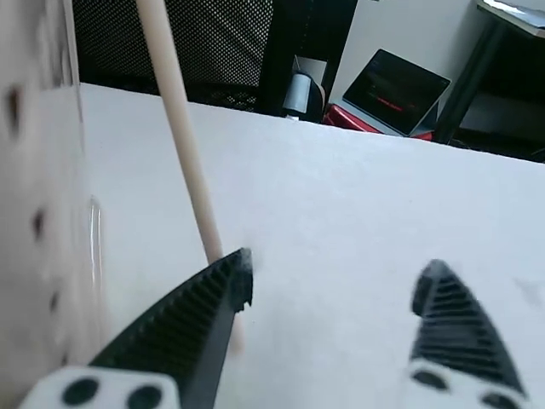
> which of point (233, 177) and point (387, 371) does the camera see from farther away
point (233, 177)
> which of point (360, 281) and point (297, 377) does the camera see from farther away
point (360, 281)
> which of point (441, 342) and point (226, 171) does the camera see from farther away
point (226, 171)
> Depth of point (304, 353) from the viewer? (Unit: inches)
6.0
